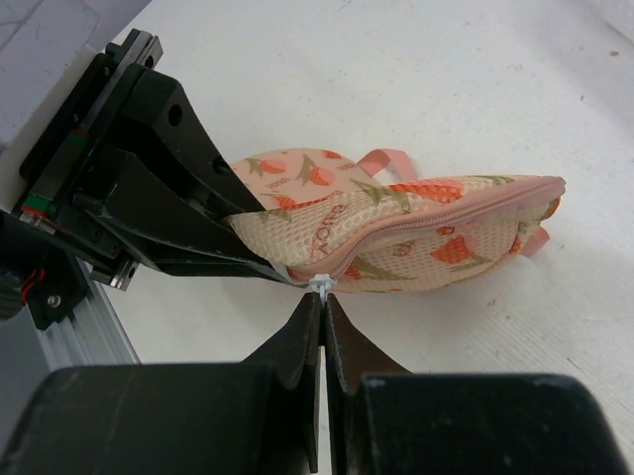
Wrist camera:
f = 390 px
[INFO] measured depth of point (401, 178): 34.3cm
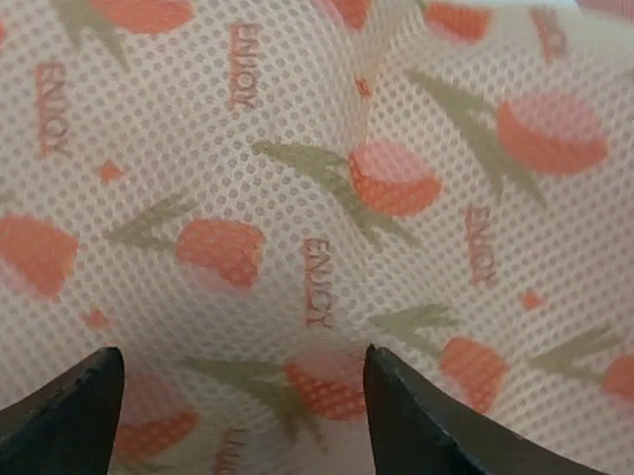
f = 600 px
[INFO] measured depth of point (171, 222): 14.6cm
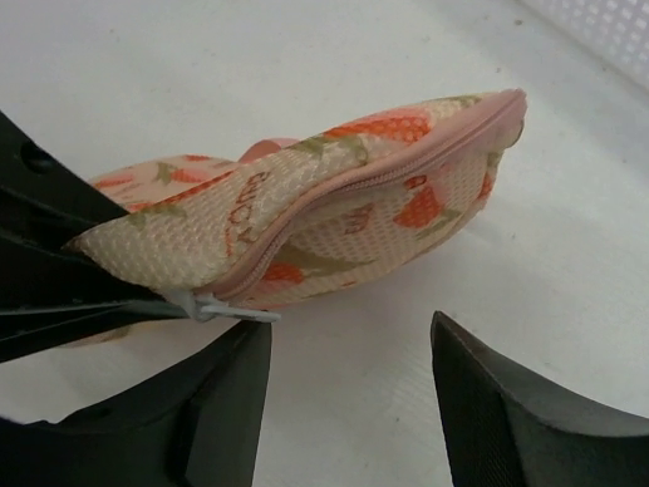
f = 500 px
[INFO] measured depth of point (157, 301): 15.2cm
